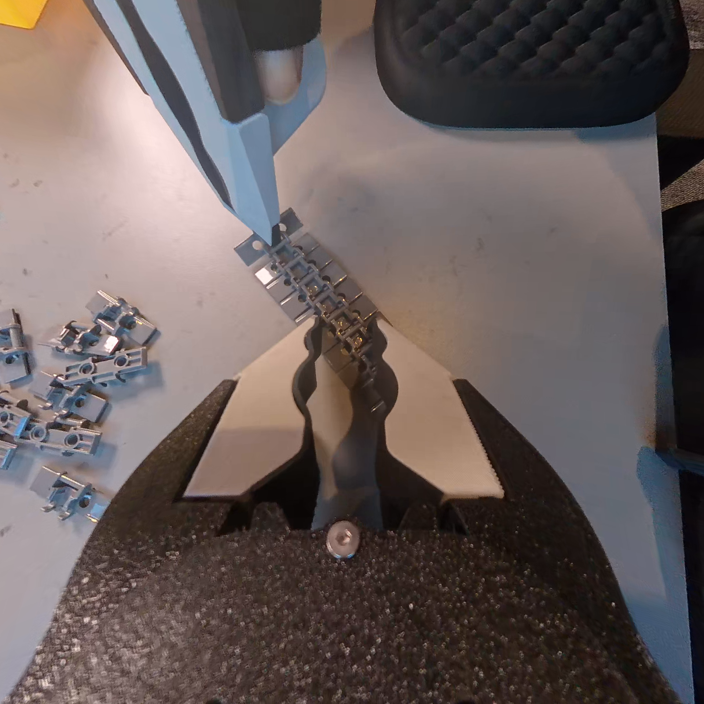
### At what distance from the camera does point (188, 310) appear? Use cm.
15.8 centimetres

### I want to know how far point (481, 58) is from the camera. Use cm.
16.5 centimetres

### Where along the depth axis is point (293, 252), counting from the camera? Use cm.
16.1 centimetres

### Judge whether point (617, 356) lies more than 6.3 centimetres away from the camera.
Yes

